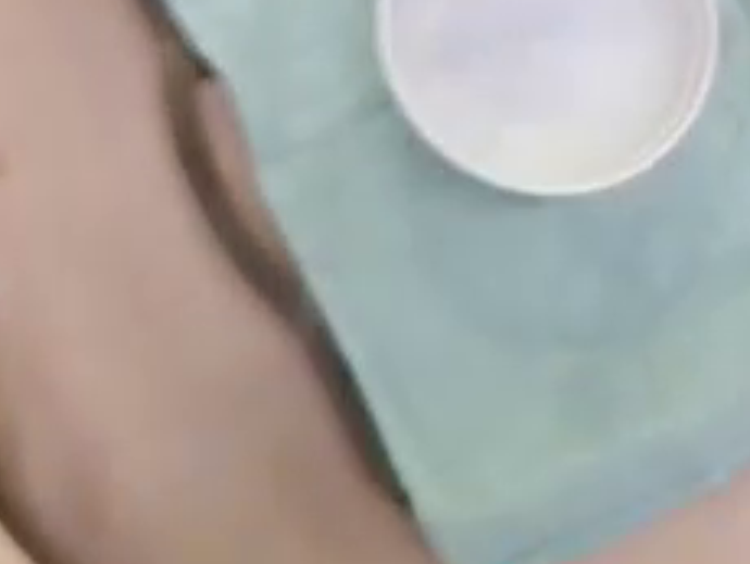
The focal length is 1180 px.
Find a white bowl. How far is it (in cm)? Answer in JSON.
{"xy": [546, 4], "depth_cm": 41.2}
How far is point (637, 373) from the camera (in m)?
0.422
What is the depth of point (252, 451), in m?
0.437
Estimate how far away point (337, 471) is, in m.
0.437
